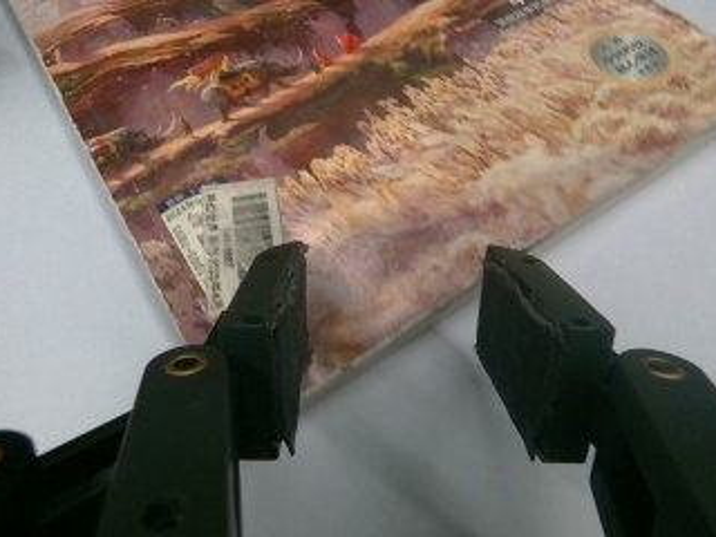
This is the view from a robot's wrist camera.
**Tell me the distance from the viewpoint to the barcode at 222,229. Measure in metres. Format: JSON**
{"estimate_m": 0.112}

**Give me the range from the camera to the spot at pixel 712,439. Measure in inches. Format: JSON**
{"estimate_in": 2.1}

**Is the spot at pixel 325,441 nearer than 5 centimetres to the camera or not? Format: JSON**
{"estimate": false}

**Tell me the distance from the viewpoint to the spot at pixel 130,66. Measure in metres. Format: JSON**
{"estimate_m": 0.161}

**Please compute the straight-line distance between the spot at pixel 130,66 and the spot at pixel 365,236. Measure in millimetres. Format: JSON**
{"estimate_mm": 110}

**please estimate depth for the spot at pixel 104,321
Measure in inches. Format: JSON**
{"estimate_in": 4.7}

